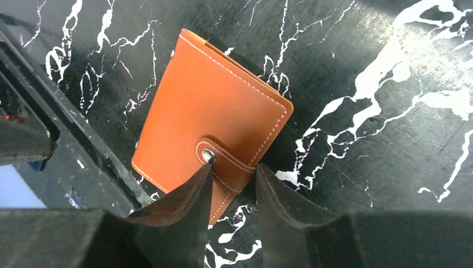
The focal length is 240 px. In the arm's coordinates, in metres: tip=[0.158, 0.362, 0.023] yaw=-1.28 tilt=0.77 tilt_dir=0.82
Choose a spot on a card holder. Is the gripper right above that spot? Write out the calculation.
Card holder: at (219, 114)
Going straight down, the gripper lands at: (233, 167)
Offset right in the image ≈ -0.007 m
Offset up in the image ≈ 0.033 m
Image right, in the arm's axes = (cos(yaw), sin(yaw)) = (cos(-1.28), sin(-1.28)) = (0.287, -0.958)
Image up, in the arm's axes = (-sin(yaw), cos(yaw)) = (0.958, 0.287)
Move = offset right × image right + offset up × image up = -0.007 × (0.287, -0.958) + 0.033 × (0.958, 0.287) = (0.030, 0.016) m
Goal = tip + move = (0.158, 0.362) + (0.030, 0.016) = (0.188, 0.378) m
Distance to move = √(0.030² + 0.016²) = 0.034 m
Lined up (within 0.02 m)? 0.034 ≥ 0.02, so no
